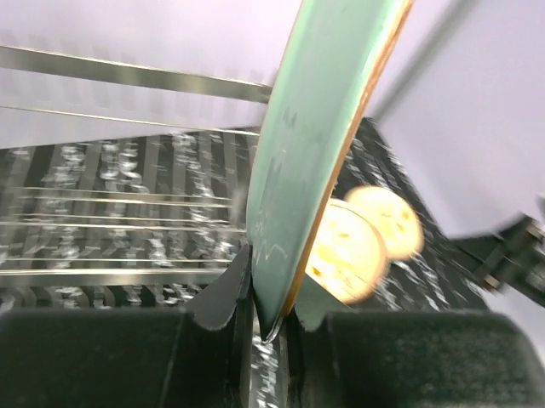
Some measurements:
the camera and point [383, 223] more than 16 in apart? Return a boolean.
true
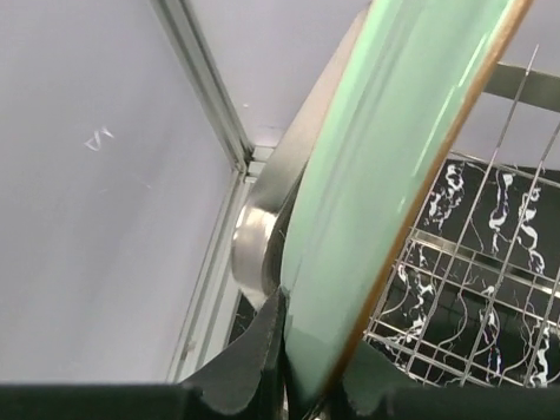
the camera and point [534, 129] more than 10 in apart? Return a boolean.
true
